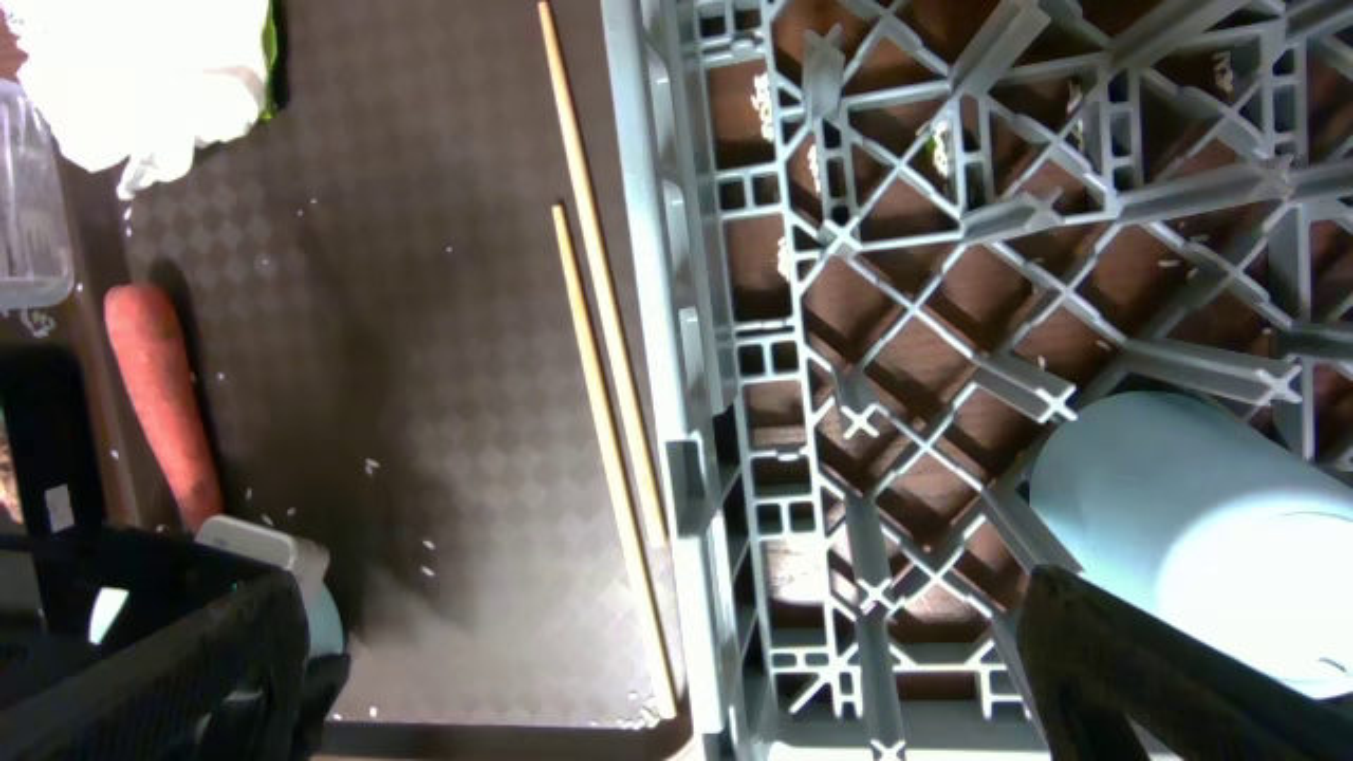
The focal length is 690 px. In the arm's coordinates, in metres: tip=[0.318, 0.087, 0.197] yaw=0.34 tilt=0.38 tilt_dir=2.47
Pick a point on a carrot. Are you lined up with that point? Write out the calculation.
Carrot: at (138, 316)
Where the gripper would land: (769, 408)
Offset right in the image ≈ -0.300 m
Offset up in the image ≈ 0.036 m
Image right, in the arm's axes = (cos(yaw), sin(yaw)) = (cos(0.34), sin(0.34)) = (0.943, 0.333)
Image up, in the arm's axes = (-sin(yaw), cos(yaw)) = (-0.333, 0.943)
Move = offset right · image right + offset up · image up = -0.300 · (0.943, 0.333) + 0.036 · (-0.333, 0.943) = (-0.295, -0.066) m
New position = tip + move = (0.318, 0.087) + (-0.295, -0.066) = (0.023, 0.021) m
Distance to move = √((-0.295)² + (-0.066)²) = 0.302 m
Lined up (within 0.02 m)? 0.302 ≥ 0.02, so no
